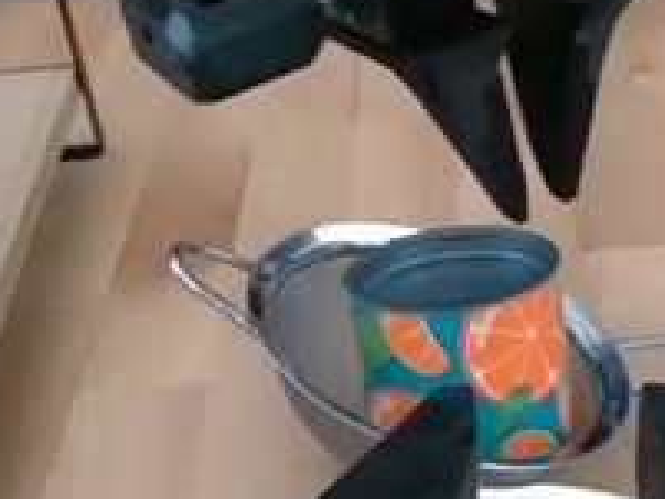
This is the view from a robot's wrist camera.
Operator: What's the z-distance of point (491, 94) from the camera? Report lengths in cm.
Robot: 28
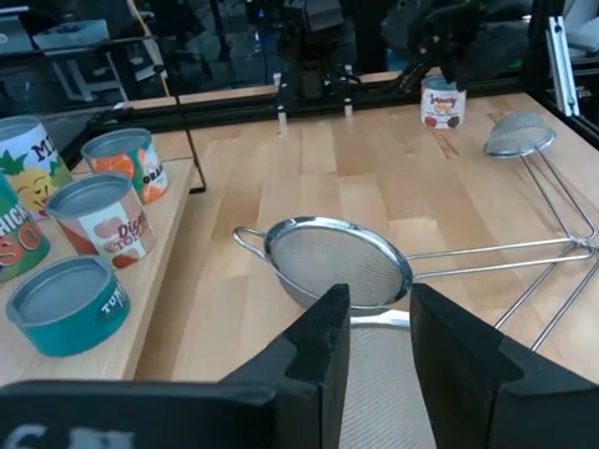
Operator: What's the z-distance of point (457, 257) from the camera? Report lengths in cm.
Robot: 36
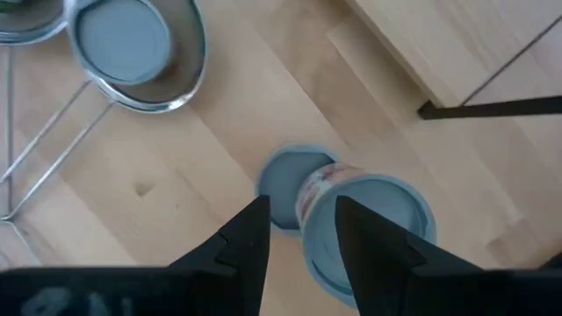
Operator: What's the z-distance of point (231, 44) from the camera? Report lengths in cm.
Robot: 26
